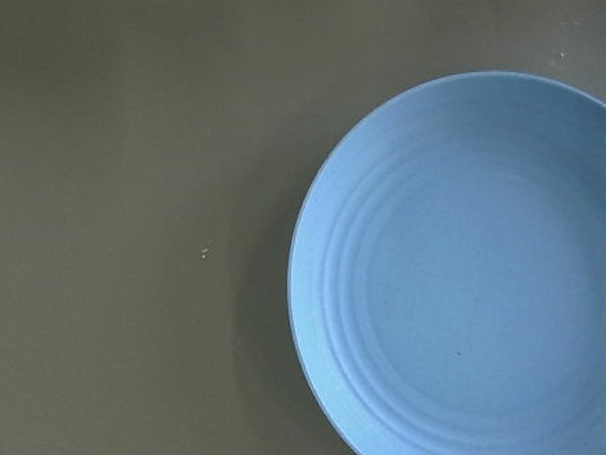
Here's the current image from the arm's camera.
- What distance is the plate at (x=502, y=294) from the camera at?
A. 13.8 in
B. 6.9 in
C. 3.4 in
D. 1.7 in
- A
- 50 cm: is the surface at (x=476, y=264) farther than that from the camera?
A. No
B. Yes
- A
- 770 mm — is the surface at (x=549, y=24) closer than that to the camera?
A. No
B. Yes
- B
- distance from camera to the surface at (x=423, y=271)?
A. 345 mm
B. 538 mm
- A
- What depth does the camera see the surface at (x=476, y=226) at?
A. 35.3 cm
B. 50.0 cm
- A
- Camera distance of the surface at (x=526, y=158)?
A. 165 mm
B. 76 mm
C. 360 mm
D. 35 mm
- C
